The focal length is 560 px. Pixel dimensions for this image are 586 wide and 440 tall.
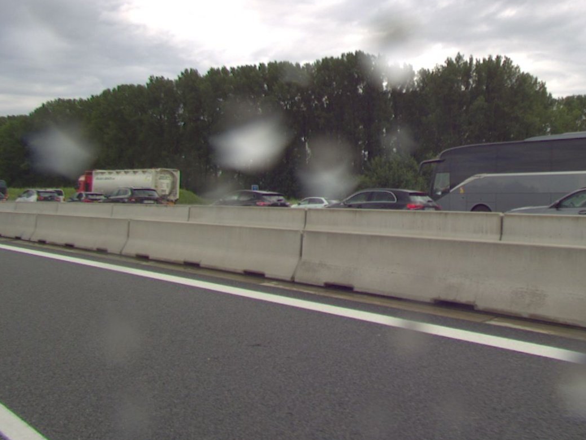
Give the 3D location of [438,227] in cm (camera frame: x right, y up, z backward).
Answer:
(326, -16, -1230)

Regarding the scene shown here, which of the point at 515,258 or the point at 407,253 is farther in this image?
the point at 407,253

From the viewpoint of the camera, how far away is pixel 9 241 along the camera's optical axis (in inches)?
777

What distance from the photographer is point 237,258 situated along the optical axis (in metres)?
10.3

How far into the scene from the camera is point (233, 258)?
10419 millimetres

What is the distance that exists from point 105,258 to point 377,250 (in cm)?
784

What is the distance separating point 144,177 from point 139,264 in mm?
41483

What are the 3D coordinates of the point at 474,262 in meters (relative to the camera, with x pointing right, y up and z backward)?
(2.22, -0.50, -6.68)

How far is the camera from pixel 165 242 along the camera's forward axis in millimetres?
12310

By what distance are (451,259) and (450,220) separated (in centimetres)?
537

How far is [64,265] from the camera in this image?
12176 mm

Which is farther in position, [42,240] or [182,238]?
[42,240]

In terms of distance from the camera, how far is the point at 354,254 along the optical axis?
8.21m

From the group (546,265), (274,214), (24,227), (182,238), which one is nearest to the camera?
(546,265)

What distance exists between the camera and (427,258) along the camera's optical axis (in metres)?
7.22

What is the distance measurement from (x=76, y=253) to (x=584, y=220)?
1197 centimetres

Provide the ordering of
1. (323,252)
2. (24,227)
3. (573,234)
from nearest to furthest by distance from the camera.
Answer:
(323,252)
(573,234)
(24,227)

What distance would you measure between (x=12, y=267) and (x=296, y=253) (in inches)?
252

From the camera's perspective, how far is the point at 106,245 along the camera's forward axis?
46.9 feet

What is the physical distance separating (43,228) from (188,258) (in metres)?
8.13

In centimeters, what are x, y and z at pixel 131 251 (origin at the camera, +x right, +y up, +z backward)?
(-351, -66, -1324)

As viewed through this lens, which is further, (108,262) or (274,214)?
(274,214)

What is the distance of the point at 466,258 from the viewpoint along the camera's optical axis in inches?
267
